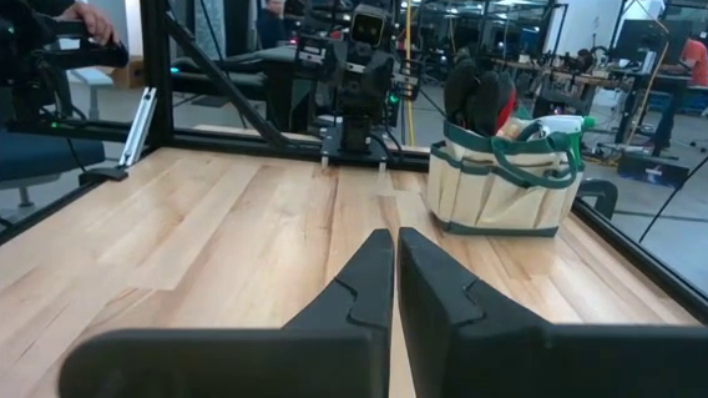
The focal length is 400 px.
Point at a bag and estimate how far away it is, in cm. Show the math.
Pixel: (502, 186)
Endpoints: (429, 175), (576, 190)
Apparent size = √((576 − 429)² + (190 − 175)²) = 148 px
Actual size ≈ 19.3 cm
Distance from the camera = focal length × actual size ÷ apparent size = 400 × 19.3 ÷ 148 = 52.2 cm
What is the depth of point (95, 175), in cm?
58.3
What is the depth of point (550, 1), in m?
5.026
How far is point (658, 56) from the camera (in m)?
3.914
